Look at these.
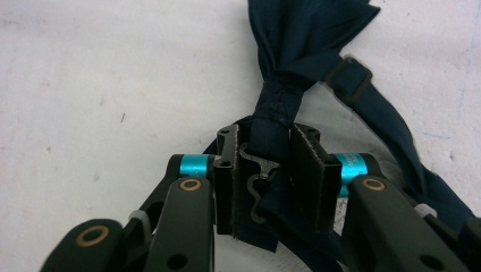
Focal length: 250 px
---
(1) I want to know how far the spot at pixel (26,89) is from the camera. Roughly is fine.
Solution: 13 cm
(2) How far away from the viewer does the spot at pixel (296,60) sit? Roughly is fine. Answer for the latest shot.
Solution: 9 cm
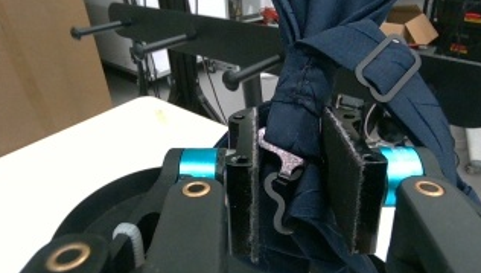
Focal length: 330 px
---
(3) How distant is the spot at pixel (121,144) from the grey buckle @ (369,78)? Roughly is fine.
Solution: 42 cm
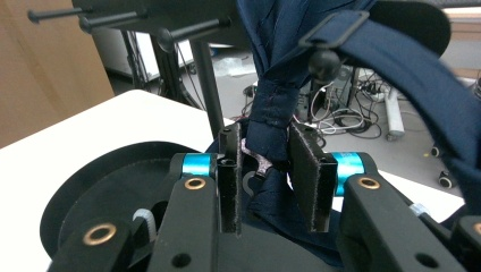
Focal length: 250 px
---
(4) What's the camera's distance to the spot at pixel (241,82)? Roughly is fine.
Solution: 213 cm
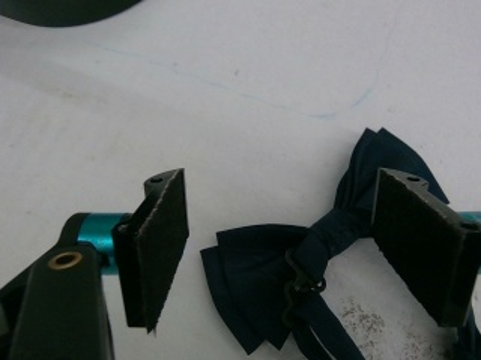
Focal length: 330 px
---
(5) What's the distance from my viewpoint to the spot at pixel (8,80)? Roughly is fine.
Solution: 20 cm
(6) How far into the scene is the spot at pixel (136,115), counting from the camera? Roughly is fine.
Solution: 19 cm
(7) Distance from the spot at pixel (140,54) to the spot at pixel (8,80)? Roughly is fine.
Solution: 8 cm
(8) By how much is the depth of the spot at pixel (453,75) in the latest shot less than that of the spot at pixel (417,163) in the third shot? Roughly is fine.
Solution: 103 cm
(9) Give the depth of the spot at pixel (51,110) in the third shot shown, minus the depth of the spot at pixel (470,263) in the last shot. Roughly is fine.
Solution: 142 cm
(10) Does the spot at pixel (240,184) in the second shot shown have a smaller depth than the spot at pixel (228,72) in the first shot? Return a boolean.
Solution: True
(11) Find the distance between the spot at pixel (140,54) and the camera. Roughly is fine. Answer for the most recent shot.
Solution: 20 cm
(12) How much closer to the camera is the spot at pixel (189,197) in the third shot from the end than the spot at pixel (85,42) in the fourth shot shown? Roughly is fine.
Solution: 14 cm
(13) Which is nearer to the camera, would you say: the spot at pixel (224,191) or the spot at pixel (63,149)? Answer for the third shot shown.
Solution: The spot at pixel (224,191)
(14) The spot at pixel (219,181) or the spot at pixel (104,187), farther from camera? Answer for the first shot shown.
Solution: The spot at pixel (104,187)
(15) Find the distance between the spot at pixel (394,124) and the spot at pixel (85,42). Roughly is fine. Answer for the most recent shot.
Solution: 19 cm
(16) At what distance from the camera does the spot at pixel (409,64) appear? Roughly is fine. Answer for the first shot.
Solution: 11 cm
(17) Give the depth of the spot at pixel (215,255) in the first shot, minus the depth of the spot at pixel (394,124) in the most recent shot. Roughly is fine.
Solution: -6 cm
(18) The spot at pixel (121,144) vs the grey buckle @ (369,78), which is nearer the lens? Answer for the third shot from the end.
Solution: The grey buckle @ (369,78)
